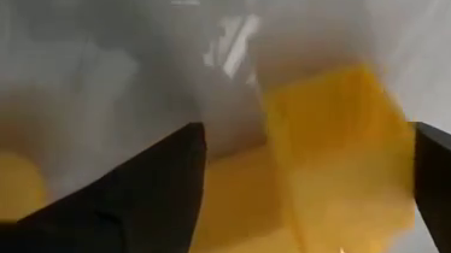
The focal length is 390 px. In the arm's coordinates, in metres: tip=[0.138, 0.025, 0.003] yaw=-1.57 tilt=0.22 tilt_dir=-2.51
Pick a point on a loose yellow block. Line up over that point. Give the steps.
Loose yellow block: at (334, 151)
Going straight down, the gripper lands at: (304, 145)
Offset right in the image ≈ 0.005 m
Offset up in the image ≈ 0.008 m
Image right, in the arm's axes = (cos(yaw), sin(yaw)) = (cos(-1.57), sin(-1.57)) = (0.001, -1.000)
Image up, in the arm's axes = (-sin(yaw), cos(yaw)) = (1.000, 0.001)
Move = offset right × image right + offset up × image up = 0.005 × (0.001, -1.000) + 0.008 × (1.000, 0.001) = (0.008, -0.005) m
Target = tip + move = (0.138, 0.025) + (0.008, -0.005) = (0.146, 0.020) m
Distance to move = √(0.008² + (-0.005)²) = 0.009 m
Lined up to begin with (within 0.02 m)? 0.009 < 0.02, so yes
